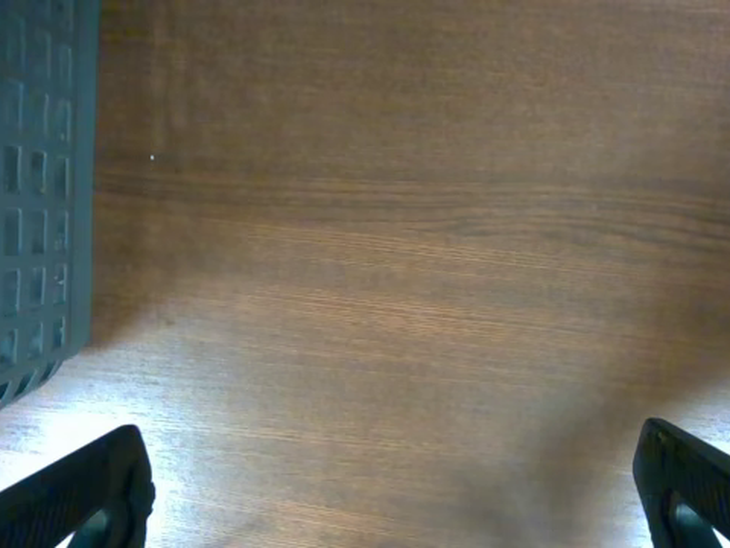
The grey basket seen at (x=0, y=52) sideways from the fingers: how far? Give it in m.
0.22 to the left
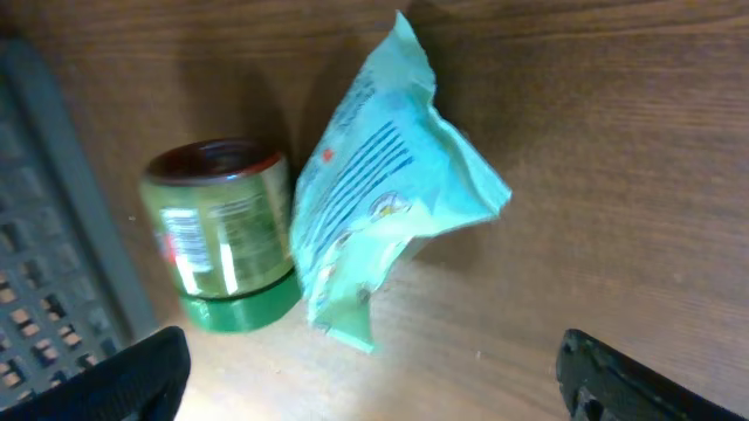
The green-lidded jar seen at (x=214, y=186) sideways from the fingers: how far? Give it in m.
0.06 to the left
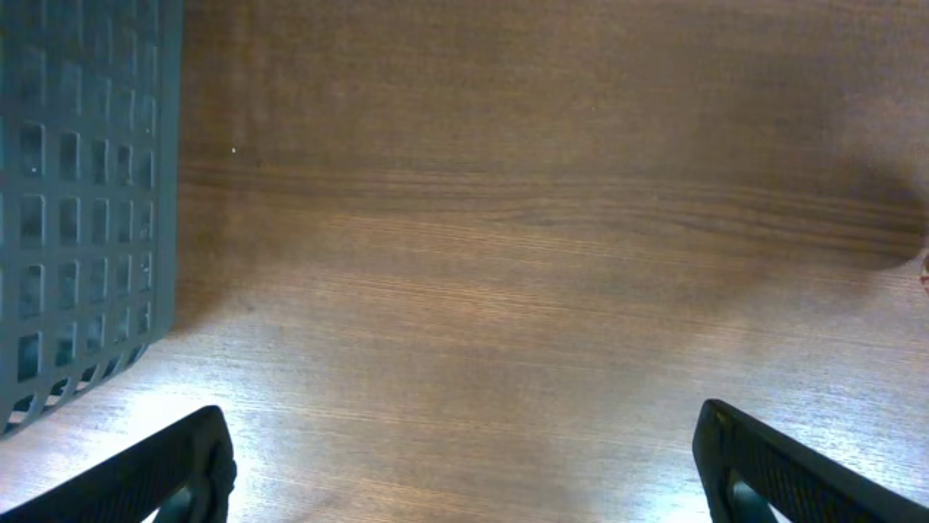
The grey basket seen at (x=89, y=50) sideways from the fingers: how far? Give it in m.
0.22 to the left
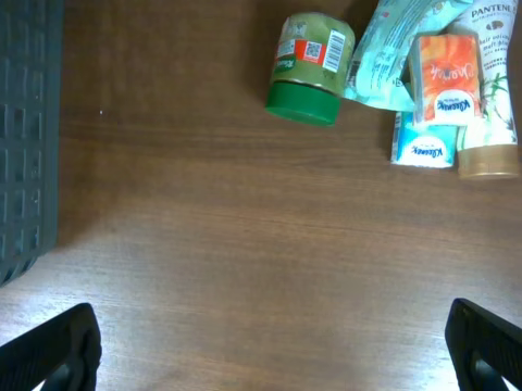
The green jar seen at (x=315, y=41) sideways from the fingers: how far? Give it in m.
0.03 to the right
